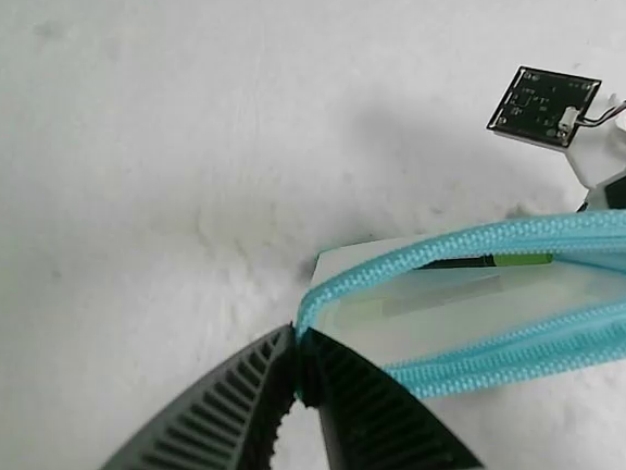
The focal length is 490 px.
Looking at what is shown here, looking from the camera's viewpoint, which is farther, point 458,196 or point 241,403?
point 458,196

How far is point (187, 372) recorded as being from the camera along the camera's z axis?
0.985 ft

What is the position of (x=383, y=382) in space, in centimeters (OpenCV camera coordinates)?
(1.5, 3.1, 10.3)

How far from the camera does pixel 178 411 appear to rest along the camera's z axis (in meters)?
0.096

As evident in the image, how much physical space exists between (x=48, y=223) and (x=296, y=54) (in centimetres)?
18.9

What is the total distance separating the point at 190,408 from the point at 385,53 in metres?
0.281

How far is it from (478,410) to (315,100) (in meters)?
0.217

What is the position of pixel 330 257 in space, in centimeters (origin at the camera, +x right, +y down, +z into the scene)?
(1.1, 1.4, 29.9)

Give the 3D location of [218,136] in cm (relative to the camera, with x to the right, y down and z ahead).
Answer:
(-6.0, -6.3, 31.5)

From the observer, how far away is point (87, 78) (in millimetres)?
316

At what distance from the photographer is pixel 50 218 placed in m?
0.308

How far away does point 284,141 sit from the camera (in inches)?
12.42

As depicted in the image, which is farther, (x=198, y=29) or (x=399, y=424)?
(x=198, y=29)

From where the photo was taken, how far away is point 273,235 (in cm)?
31.0

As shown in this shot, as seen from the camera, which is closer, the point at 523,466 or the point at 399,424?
the point at 399,424

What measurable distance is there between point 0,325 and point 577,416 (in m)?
0.353

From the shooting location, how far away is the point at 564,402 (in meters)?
0.303

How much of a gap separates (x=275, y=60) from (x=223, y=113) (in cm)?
4.9

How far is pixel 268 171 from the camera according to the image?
1.029 feet

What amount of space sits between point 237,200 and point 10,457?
0.201m

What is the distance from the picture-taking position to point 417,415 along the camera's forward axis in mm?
93
